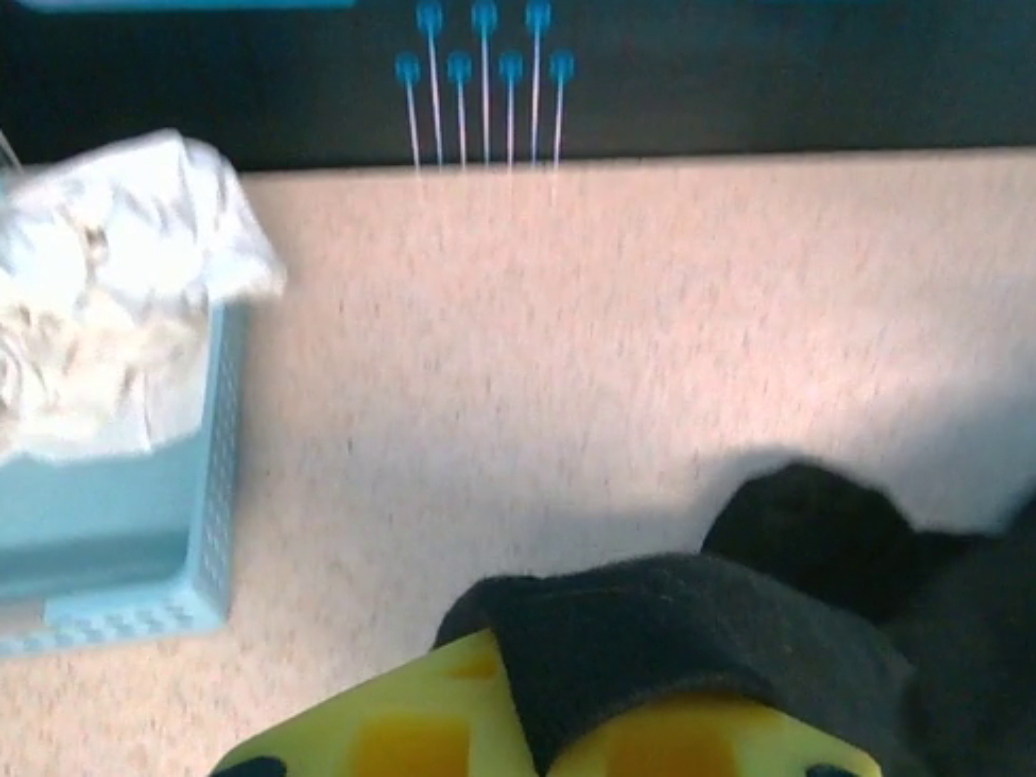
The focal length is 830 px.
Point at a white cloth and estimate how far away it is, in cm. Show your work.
Location: (35, 325)
Endpoints: (40, 174), (100, 454)
Span in the image = sqrt((100 - 40)^2 + (454 - 174)^2) = 286 px
Real span: about 17.6 cm
Depth = focal length * real span / span in the image = 830 * 17.6 / 286 = 51.1 cm
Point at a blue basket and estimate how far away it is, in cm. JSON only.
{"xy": [26, 559], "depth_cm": 45.3}
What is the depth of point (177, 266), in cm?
46.6
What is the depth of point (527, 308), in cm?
56.9
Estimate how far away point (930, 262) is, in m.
0.60
